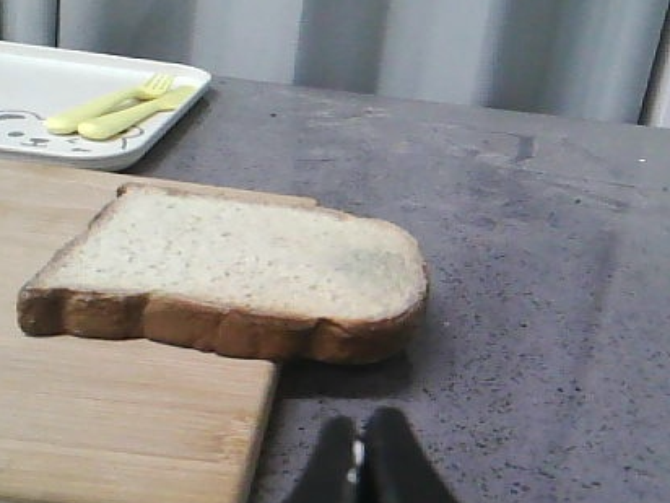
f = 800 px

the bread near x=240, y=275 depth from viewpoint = 29.8 centimetres
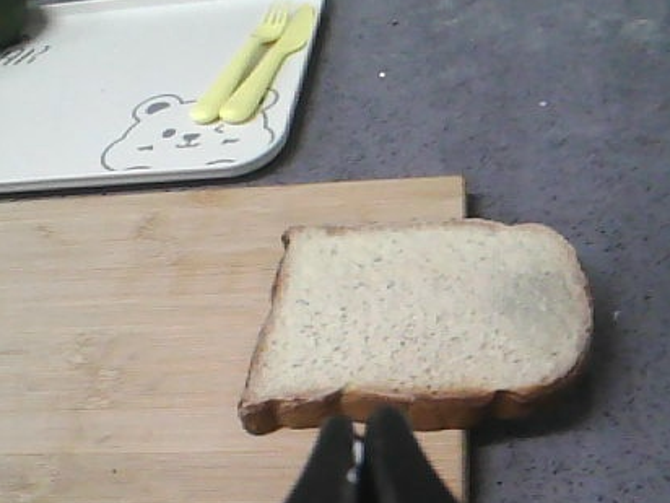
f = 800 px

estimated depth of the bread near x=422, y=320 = 33.2 centimetres
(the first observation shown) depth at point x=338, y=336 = 27.6 centimetres
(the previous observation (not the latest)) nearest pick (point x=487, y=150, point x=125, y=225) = Point x=125, y=225
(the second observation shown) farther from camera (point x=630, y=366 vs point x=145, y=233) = Point x=145, y=233
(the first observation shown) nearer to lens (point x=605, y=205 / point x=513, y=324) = Point x=513, y=324
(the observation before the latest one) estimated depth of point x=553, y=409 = 29.8 centimetres
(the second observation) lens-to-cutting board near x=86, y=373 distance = 36.5 centimetres
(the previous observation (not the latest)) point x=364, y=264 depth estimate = 31.8 centimetres
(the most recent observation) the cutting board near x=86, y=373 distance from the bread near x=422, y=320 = 15.4 centimetres
